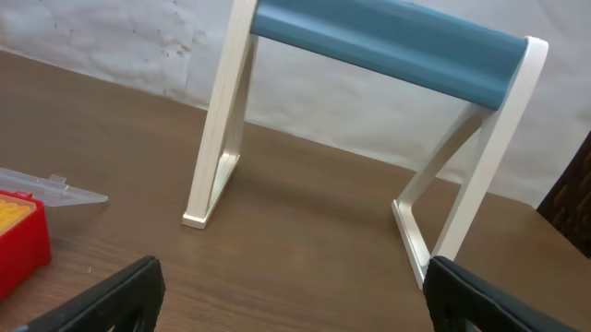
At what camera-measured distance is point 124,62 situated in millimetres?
593

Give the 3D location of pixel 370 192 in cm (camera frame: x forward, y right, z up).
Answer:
(52.1, 13.3, -4.2)

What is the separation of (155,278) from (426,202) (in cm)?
53.4

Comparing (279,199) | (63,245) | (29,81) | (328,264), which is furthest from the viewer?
(29,81)

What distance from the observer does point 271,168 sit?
1.629ft

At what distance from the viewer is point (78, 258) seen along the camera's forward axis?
0.268 meters

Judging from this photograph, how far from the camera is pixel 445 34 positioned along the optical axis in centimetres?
28.6

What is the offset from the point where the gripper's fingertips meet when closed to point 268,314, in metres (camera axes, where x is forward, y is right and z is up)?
(0.178, -0.023, -0.099)

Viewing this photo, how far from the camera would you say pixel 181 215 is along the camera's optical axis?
35.0 centimetres

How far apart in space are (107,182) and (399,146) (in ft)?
1.723

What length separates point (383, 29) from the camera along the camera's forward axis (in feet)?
0.940

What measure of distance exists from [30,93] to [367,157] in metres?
0.615

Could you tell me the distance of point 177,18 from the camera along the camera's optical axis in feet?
1.818

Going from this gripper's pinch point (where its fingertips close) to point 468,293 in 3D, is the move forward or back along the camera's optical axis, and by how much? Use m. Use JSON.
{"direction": "back", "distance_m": 0.020}

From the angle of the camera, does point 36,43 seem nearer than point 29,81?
No

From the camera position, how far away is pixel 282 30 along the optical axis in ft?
0.940

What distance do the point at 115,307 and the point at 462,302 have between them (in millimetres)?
86

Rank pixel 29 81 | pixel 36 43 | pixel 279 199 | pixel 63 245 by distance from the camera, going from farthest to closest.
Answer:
pixel 36 43 → pixel 29 81 → pixel 279 199 → pixel 63 245

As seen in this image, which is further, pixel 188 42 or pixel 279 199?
pixel 188 42

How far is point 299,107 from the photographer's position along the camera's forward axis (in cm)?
61.1

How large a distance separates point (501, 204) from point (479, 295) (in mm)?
682

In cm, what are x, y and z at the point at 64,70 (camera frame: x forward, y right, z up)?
(59.5, -45.5, 19.4)

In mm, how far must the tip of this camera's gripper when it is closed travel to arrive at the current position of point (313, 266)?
255

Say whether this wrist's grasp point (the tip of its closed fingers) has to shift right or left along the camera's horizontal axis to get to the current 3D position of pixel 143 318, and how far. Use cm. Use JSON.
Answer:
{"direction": "left", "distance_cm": 4.2}

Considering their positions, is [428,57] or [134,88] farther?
[134,88]

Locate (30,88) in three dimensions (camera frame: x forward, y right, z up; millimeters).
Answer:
(500, -439, 133)

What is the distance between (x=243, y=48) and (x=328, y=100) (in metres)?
0.338
